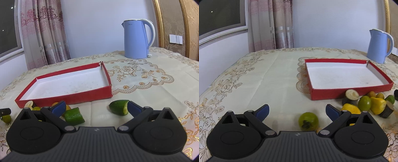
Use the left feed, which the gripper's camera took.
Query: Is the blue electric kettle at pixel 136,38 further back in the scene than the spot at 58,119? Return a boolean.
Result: True
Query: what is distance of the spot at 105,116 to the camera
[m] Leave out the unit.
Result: 0.177
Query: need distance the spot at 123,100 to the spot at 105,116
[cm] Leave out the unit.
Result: 4.8
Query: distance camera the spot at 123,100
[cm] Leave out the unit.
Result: 17.1
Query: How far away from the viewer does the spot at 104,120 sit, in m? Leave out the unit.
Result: 0.168
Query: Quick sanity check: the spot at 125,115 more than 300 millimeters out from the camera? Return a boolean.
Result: False
